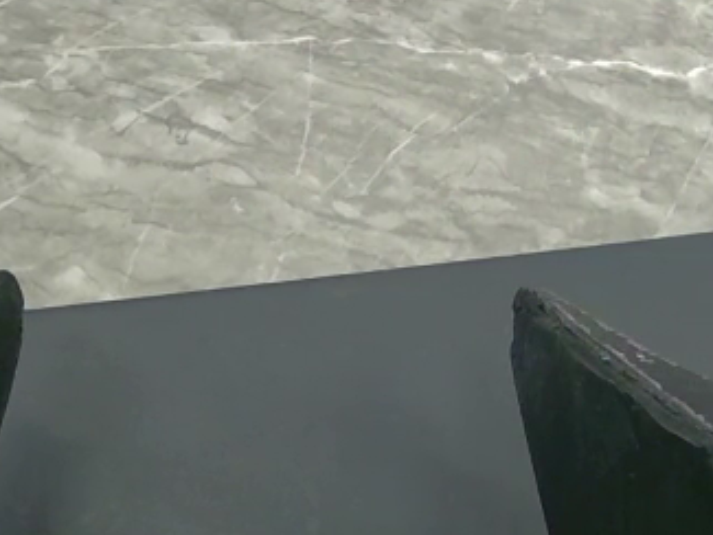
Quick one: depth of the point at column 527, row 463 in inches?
8.0
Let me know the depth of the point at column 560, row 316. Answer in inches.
5.1
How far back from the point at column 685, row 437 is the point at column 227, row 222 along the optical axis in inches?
7.3
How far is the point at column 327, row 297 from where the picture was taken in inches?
8.5
